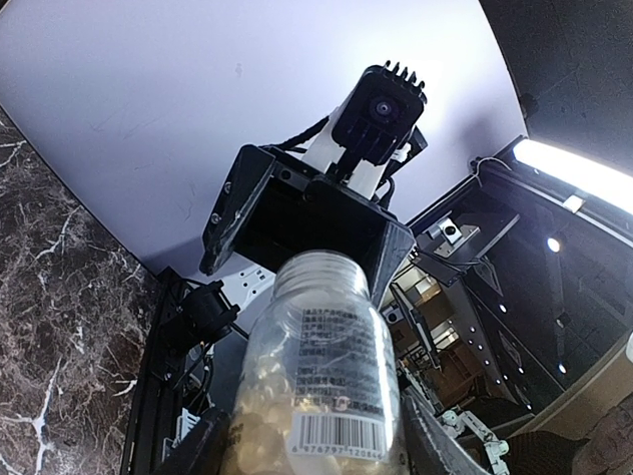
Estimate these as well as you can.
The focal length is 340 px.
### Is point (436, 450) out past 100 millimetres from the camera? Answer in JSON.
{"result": false}

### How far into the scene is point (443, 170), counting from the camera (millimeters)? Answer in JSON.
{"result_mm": 768}

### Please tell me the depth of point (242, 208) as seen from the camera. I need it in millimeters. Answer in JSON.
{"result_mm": 156}

